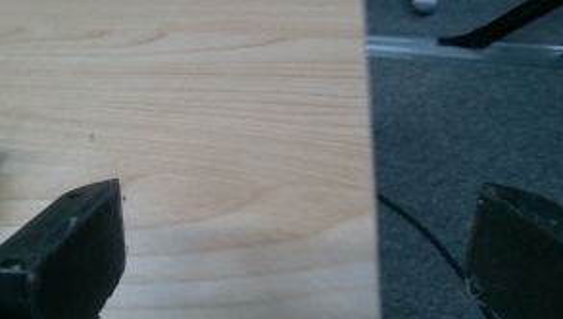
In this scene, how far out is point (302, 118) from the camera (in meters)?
0.187

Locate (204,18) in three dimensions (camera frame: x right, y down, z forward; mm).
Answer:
(-44, -80, 239)

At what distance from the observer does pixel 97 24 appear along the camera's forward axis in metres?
0.235

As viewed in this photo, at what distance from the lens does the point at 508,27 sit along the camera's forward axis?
1.172 m

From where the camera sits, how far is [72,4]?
9.80 inches

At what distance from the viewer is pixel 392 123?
1.075 m

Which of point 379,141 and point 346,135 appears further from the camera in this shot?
point 379,141

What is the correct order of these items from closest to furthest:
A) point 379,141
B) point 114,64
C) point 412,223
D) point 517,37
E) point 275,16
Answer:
point 114,64
point 275,16
point 412,223
point 379,141
point 517,37

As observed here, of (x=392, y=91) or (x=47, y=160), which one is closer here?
(x=47, y=160)

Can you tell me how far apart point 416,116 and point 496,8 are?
61.2 cm

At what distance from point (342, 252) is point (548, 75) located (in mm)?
1290

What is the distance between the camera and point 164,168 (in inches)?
6.57

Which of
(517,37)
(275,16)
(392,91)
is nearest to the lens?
(275,16)

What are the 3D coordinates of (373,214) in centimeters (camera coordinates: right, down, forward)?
(3.4, 2.0, 15.5)

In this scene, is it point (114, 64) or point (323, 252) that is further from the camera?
point (114, 64)

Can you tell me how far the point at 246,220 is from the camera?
15.2 cm

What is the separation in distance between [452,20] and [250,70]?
4.426ft

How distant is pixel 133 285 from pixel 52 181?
0.060m

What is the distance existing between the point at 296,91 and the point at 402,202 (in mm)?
771

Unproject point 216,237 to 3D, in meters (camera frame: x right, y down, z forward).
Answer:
(-0.023, 0.028, 0.147)

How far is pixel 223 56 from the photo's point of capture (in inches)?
8.52

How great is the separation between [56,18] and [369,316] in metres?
0.234

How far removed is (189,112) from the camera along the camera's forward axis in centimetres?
18.8
